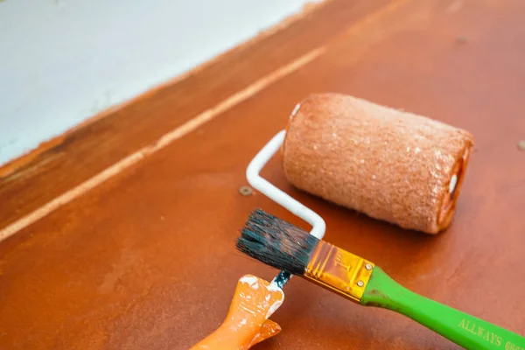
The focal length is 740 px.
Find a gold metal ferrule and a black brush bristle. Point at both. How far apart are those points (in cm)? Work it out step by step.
Gold metal ferrule: pixel (339, 270), depth ≈ 39.1 cm
Black brush bristle: pixel (276, 242), depth ≈ 39.9 cm
Gap in the image plane ≈ 3.6 cm
Depth gap = 39.9 − 39.1 = 0.8 cm
Distance = √(gap in the image plane² + depth gap²) = √(3.6² + 0.8²) = 3.7 cm
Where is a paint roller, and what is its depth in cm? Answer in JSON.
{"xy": [356, 177], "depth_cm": 44.9}
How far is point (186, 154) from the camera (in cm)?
53.5
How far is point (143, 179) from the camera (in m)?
0.511
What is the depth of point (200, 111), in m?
0.582
